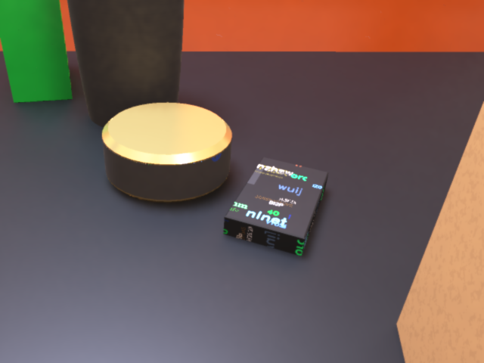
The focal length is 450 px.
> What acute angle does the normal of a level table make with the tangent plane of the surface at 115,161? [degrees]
0
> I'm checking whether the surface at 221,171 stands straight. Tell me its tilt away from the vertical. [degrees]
0
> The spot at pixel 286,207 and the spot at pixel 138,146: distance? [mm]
97
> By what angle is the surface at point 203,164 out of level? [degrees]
90
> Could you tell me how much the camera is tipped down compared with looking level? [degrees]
33
